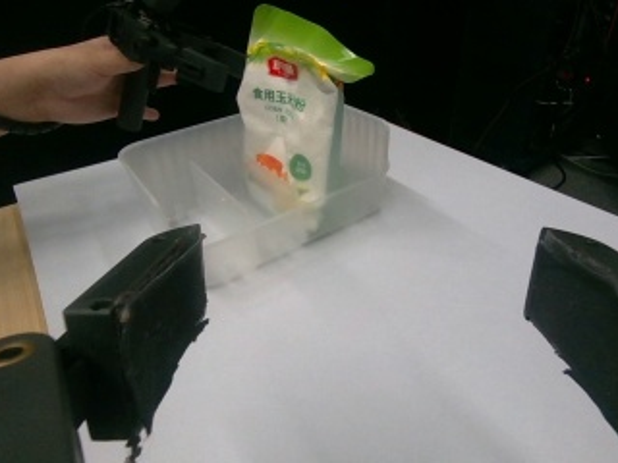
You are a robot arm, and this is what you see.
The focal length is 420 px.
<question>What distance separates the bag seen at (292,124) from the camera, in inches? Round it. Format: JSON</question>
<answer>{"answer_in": 15}</answer>
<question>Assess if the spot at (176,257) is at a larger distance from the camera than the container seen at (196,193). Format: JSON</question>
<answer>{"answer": false}</answer>
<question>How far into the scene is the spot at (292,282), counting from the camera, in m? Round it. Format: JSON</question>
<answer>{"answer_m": 0.37}</answer>
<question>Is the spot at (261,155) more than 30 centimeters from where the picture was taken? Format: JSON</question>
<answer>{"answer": true}</answer>
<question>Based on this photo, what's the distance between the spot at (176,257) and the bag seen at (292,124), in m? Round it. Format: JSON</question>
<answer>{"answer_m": 0.32}</answer>
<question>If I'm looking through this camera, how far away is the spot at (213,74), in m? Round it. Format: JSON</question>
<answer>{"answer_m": 0.35}</answer>
